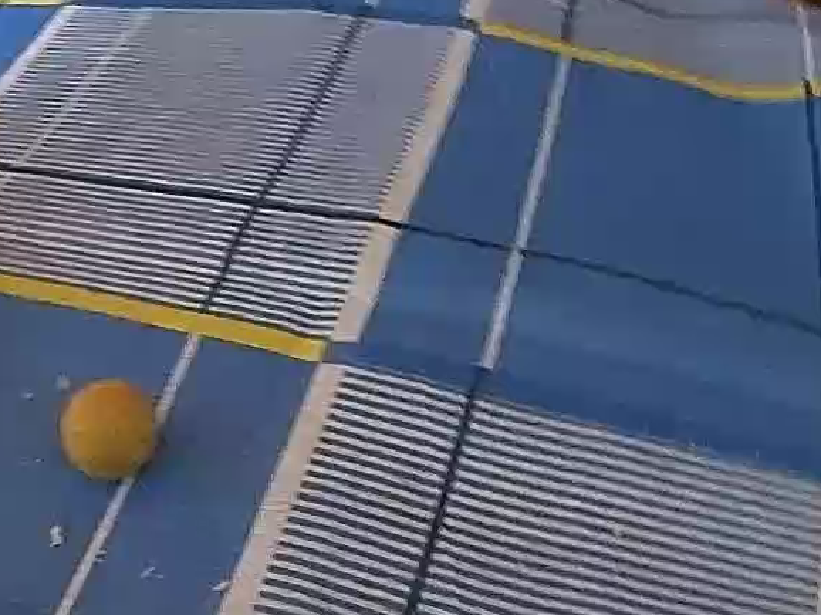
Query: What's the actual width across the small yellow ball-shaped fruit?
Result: 25 mm
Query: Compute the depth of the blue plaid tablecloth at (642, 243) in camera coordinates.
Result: 241 mm
